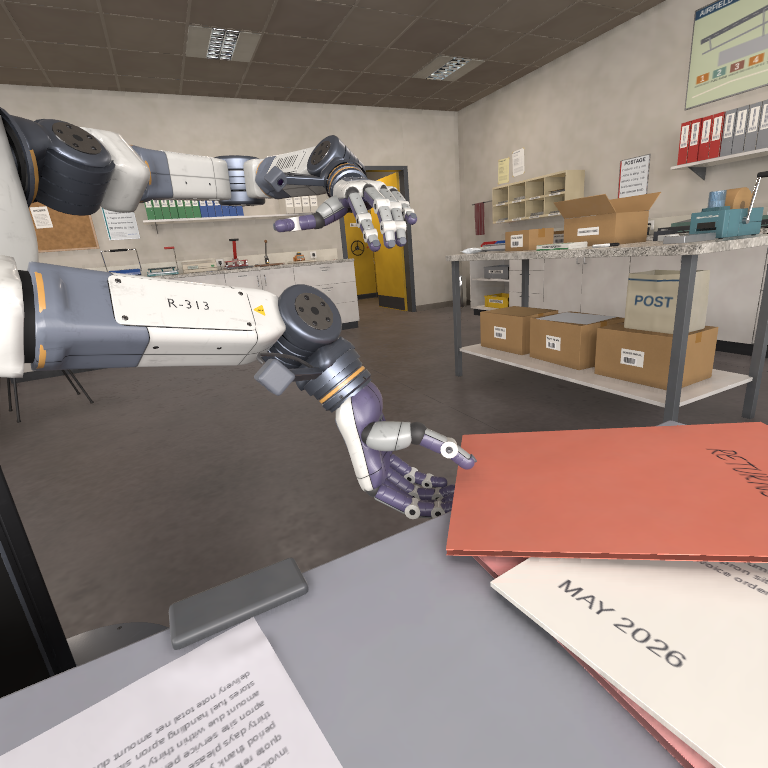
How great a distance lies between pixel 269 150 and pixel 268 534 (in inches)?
207.44

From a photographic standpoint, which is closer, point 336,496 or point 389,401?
point 336,496

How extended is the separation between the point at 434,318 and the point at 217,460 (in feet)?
14.254

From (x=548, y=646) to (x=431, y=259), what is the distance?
691.9cm

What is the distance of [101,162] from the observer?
611mm

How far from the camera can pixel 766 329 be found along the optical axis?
208.5 cm

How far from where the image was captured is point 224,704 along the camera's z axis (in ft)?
0.773

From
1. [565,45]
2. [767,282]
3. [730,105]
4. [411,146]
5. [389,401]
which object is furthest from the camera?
[411,146]

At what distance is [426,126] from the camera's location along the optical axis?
6.281 meters

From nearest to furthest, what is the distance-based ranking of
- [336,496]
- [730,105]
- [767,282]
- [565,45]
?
[336,496], [767,282], [730,105], [565,45]

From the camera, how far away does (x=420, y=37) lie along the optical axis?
13.328 feet

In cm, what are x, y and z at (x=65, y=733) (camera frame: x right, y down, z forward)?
(-16.7, 18.3, 22.8)

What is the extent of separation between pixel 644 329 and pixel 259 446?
2104 millimetres

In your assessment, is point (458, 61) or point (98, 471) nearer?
point (98, 471)

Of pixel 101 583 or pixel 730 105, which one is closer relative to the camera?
pixel 101 583

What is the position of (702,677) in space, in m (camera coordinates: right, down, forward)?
(0.160, 0.147, 0.218)

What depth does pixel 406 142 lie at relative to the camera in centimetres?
620.4

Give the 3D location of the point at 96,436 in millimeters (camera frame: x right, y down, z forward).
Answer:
(-1820, 332, 2758)

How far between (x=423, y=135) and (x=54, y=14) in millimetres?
4382

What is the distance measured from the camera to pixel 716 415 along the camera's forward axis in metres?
2.298

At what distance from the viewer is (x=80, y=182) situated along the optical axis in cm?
60.2

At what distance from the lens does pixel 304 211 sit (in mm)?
5485

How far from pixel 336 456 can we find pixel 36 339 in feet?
6.449
